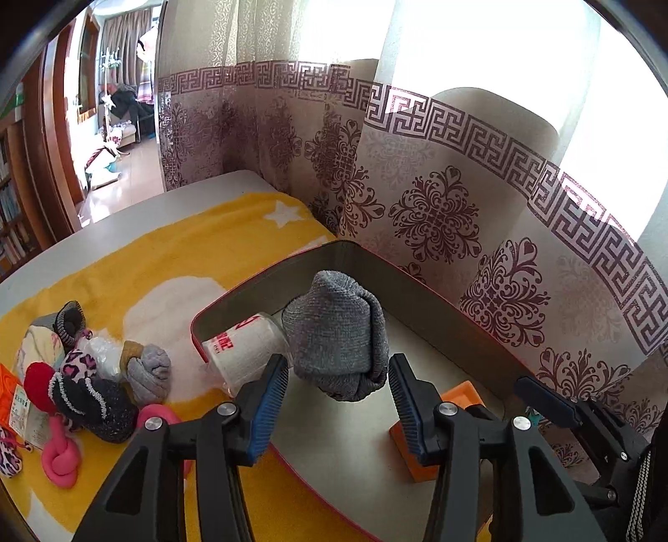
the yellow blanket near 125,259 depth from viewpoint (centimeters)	27
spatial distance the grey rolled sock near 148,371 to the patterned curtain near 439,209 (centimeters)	36
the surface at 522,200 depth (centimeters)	20
